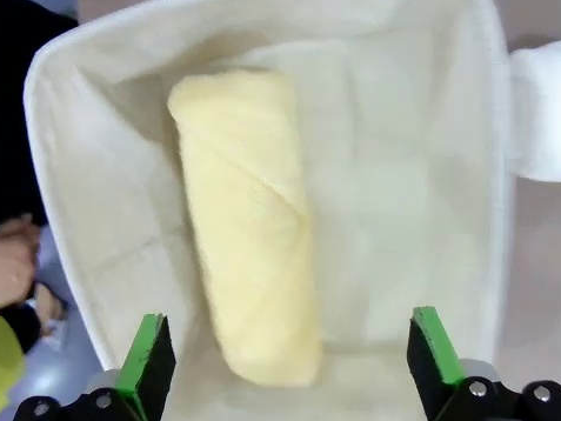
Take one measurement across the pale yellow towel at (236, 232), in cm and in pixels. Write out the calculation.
Actual size ≈ 7.7 cm
Edge pixels: (194, 239), (312, 221)
Size in the image = sqrt((312 - 194)^2 + (239 - 221)^2) = 119 px
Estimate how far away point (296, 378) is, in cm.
29.2
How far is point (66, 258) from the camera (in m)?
0.211
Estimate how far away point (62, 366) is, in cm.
172.2
